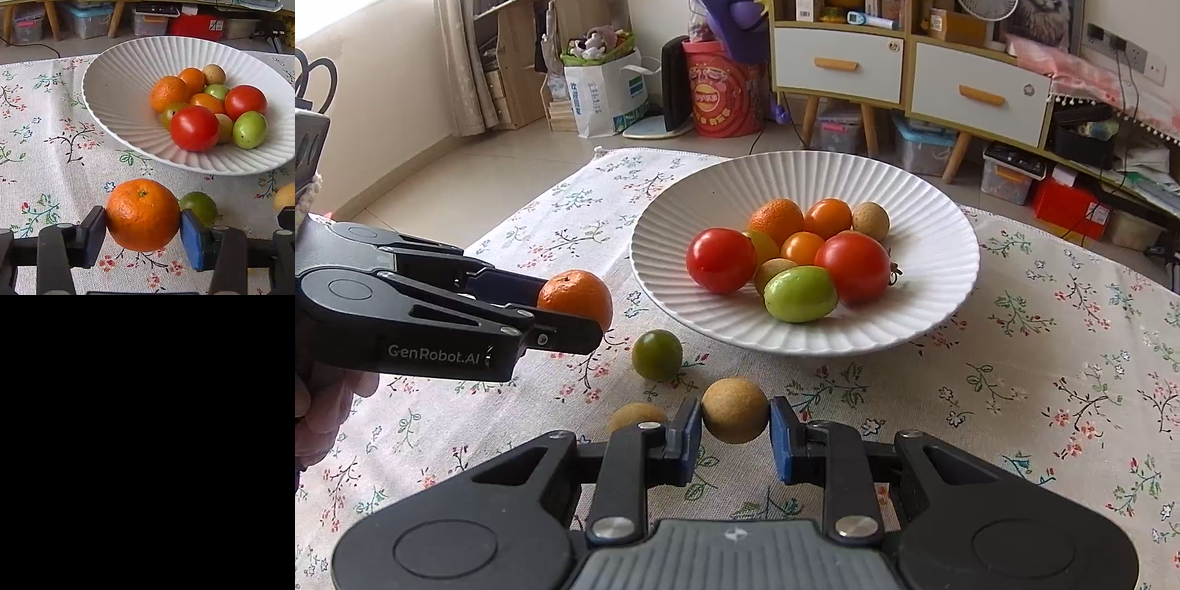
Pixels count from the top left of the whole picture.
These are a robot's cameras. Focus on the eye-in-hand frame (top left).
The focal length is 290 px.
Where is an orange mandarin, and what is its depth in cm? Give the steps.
Pixel: (142, 214)
Opposite edges: (142, 178), (142, 252)
Span in the image = 252 - 178 = 74 px
Physical span: about 3.8 cm
Depth = focal length * physical span / span in the image = 290 * 3.8 / 74 = 14.9 cm
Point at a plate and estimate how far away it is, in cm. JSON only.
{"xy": [120, 76], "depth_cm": 27.5}
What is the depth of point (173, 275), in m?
0.170
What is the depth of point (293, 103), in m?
0.251
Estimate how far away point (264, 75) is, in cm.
28.8
